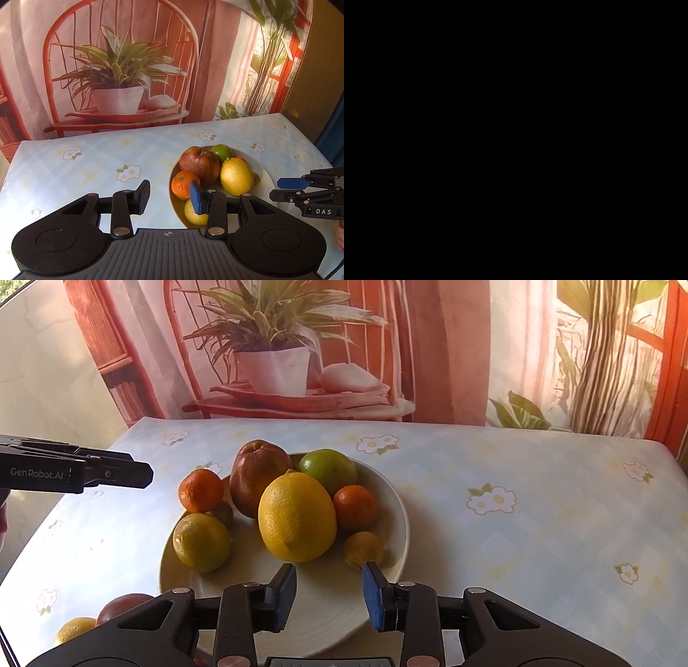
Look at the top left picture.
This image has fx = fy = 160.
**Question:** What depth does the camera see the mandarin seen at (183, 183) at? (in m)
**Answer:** 0.190

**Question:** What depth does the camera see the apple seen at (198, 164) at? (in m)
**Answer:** 0.218

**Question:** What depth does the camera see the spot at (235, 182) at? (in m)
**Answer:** 0.209

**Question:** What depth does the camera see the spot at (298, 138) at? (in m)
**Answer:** 0.377

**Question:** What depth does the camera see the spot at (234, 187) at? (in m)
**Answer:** 0.212

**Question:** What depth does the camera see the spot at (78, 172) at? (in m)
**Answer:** 0.245

